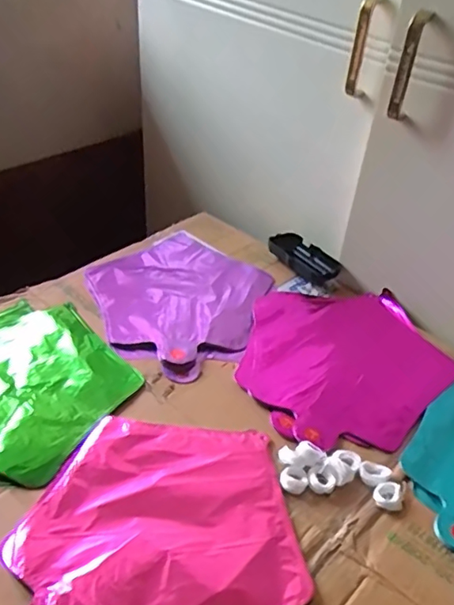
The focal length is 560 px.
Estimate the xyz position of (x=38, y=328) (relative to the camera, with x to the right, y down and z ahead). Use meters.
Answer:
(-0.220, 0.032, 0.640)

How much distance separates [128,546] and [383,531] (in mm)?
221

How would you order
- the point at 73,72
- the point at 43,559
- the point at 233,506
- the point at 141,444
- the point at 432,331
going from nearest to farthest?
the point at 43,559
the point at 233,506
the point at 141,444
the point at 432,331
the point at 73,72

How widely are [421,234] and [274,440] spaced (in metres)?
0.330

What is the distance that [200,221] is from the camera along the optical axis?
89.3 centimetres

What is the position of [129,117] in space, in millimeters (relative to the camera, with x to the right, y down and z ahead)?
(-230, -429, 1342)

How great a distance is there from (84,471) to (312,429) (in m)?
0.225

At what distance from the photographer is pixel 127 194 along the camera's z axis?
3.582 feet

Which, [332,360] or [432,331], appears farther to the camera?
[432,331]

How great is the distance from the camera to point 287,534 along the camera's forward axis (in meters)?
0.460

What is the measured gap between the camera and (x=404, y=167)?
67.6 cm

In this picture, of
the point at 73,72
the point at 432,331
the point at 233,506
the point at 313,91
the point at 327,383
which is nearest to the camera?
the point at 233,506

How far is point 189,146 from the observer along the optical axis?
4.062 feet

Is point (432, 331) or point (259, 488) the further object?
point (432, 331)

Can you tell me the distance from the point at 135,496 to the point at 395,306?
435mm

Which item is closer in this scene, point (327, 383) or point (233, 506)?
point (233, 506)

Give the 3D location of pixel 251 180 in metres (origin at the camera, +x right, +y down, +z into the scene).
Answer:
(0.058, -0.283, 1.344)

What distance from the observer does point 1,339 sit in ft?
2.028

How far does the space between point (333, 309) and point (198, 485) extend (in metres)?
0.328

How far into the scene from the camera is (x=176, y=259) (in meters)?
0.793

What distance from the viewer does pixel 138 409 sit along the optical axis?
0.556 metres

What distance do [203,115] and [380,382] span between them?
2.604 ft

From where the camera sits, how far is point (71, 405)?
554mm
